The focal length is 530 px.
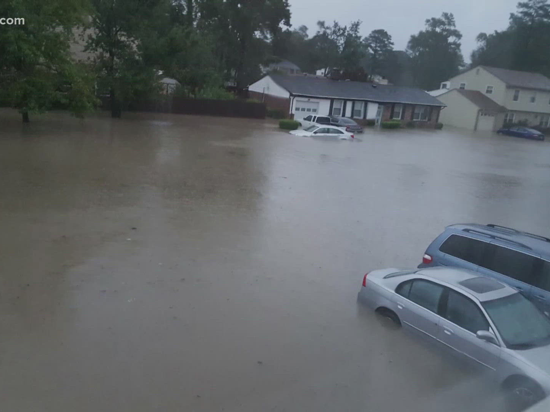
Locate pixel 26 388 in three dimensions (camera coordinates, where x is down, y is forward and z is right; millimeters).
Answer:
(1489, 4314, -2026)

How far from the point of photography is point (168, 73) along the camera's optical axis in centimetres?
3003

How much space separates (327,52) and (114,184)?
308 inches

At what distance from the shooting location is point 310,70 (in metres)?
25.8

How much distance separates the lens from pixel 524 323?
4.88 meters

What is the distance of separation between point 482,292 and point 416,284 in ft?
2.52

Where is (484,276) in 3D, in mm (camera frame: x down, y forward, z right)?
(777, 5771, 2302)

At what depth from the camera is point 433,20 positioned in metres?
6.02

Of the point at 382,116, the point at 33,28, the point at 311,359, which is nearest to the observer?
the point at 311,359

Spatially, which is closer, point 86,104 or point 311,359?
point 311,359

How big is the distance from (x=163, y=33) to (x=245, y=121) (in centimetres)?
808

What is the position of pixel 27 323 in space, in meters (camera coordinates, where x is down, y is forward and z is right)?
(1.22, 5.50, -2.58)

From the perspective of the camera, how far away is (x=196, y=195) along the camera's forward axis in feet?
40.6

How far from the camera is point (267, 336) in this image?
5.56m

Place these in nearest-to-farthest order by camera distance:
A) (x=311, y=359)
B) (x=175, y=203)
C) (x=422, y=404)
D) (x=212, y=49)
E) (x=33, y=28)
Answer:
1. (x=422, y=404)
2. (x=311, y=359)
3. (x=175, y=203)
4. (x=33, y=28)
5. (x=212, y=49)

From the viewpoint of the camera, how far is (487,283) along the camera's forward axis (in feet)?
18.1

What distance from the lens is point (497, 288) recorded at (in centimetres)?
539

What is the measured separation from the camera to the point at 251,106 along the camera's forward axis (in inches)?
1480

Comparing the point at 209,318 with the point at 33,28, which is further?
the point at 33,28

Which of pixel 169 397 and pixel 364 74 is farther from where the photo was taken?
pixel 364 74

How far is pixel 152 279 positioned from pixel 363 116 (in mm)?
27402

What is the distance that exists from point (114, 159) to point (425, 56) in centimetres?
1146

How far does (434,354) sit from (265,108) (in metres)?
33.8
